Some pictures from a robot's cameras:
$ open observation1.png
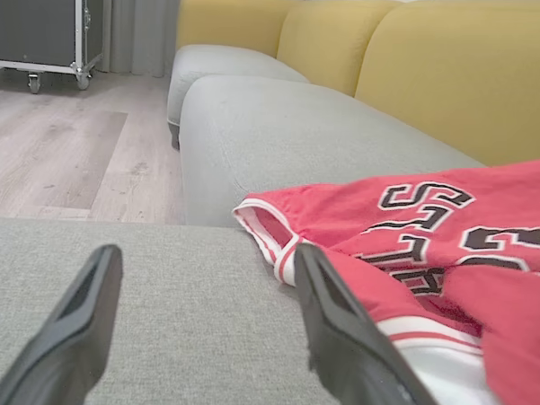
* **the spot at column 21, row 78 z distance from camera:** 2.55 meters
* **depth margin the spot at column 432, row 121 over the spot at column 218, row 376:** 0.98 meters
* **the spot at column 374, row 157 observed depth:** 0.76 meters
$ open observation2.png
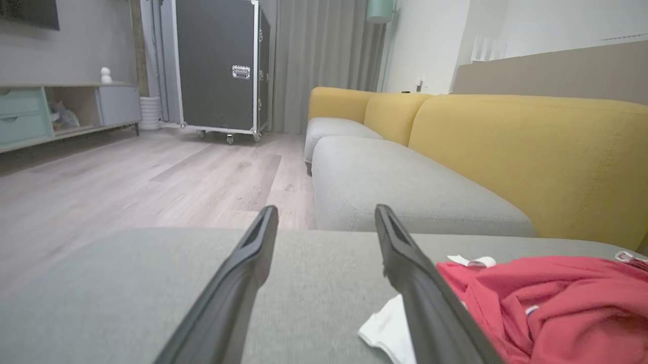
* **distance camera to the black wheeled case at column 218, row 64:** 2.24 meters
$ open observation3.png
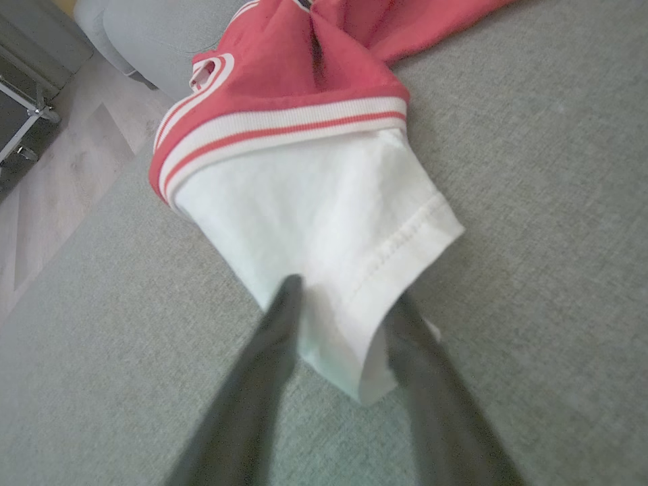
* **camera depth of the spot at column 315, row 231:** 0.12 meters
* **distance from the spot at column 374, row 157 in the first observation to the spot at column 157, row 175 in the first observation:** 0.93 meters
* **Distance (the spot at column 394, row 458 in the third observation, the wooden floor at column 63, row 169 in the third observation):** 2.09 meters
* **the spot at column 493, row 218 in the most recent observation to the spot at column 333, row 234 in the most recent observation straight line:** 0.05 meters
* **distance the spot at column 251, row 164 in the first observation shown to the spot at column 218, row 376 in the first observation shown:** 0.49 meters
